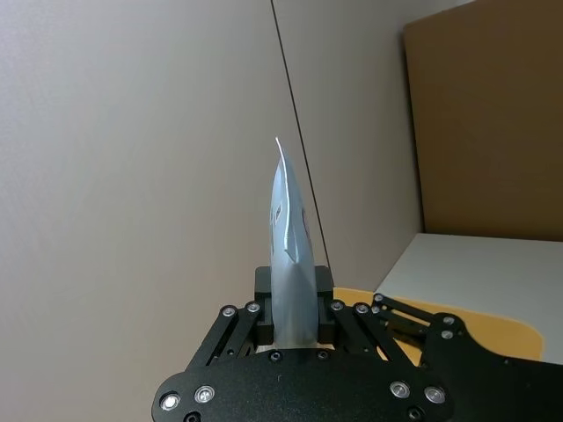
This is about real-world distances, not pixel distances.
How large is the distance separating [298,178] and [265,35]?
197mm

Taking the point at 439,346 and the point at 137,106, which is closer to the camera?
the point at 439,346

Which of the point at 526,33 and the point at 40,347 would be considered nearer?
the point at 40,347

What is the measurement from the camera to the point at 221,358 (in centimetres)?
13.5

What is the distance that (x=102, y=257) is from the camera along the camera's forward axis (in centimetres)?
30.0

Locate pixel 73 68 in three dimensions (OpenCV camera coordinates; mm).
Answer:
(-168, -117, 277)

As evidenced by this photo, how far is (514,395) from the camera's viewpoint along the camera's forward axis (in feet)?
0.545

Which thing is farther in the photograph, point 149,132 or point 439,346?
point 149,132

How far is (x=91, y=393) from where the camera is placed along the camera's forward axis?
29.6 centimetres

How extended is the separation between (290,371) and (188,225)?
27.4 cm

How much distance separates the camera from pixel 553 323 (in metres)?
0.557

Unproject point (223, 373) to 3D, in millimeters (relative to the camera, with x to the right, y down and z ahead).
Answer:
(-19, 55, 118)

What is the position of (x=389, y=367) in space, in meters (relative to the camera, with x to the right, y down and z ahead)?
(0.037, 0.052, 0.116)

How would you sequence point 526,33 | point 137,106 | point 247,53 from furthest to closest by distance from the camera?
point 526,33 > point 247,53 > point 137,106

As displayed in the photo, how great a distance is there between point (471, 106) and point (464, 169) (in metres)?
0.144

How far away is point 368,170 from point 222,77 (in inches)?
15.16

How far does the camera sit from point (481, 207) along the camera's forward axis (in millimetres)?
829

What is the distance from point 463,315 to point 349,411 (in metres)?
0.406

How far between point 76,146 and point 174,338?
0.209m

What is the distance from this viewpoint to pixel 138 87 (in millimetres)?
320

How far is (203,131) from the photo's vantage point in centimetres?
38.0

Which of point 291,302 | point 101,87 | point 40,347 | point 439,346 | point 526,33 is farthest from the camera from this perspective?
point 526,33

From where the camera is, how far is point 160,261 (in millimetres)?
344
